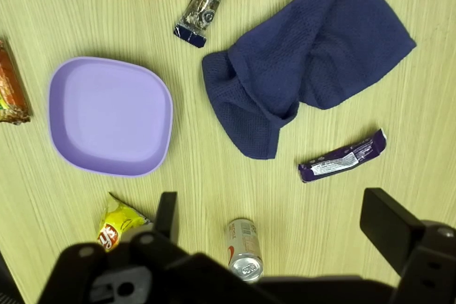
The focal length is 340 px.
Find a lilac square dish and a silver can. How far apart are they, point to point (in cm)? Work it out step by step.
Lilac square dish: at (112, 170), depth ≈ 56.9 cm
Silver can: at (244, 247), depth ≈ 55.9 cm
Offset in the image plane ≈ 25.4 cm
Depth offset = 56.9 - 55.9 = 1.0 cm
Total distance = √(offset in the image plane² + depth offset²) = √(25.4² + 1.0²) = 25.4 cm
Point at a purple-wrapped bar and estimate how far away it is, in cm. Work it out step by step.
Pixel: (343, 157)
Opposite edges: (300, 177), (386, 140)
Span in pixels = √((386 - 300)² + (177 - 140)²) = 94 px
Actual span ≈ 14.6 cm
Distance = focal length · actual span / span in pixels = 340 · 14.6 / 94 = 52.8 cm
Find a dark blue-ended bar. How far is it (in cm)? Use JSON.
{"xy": [198, 21], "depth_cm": 46.0}
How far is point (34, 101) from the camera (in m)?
0.529
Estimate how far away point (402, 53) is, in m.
0.493
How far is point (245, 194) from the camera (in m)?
0.611
